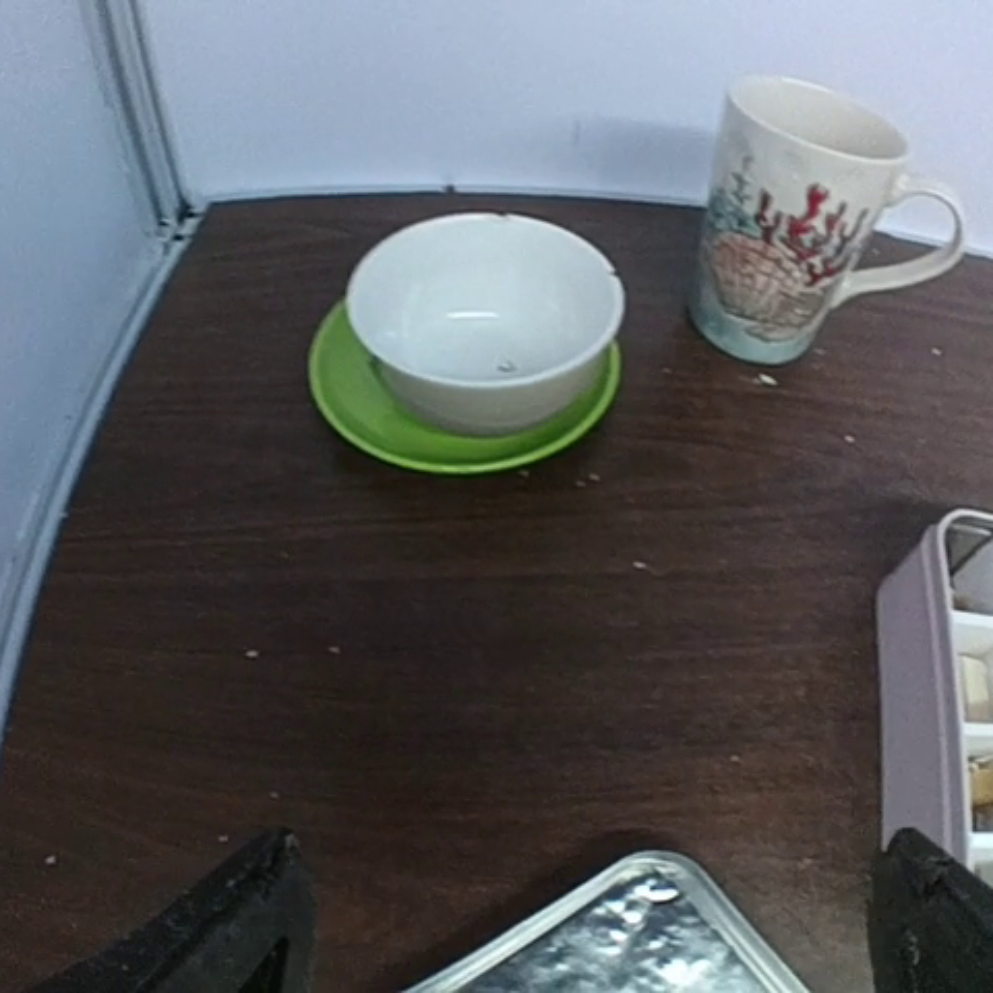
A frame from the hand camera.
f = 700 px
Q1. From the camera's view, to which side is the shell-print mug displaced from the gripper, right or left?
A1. right

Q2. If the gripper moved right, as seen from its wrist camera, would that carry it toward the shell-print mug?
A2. yes

